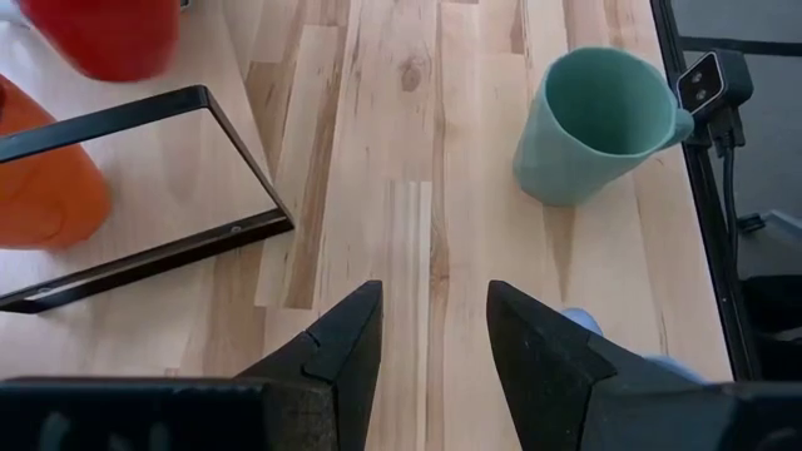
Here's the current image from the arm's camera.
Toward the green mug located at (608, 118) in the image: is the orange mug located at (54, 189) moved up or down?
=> up
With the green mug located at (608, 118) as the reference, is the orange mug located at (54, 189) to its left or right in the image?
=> left
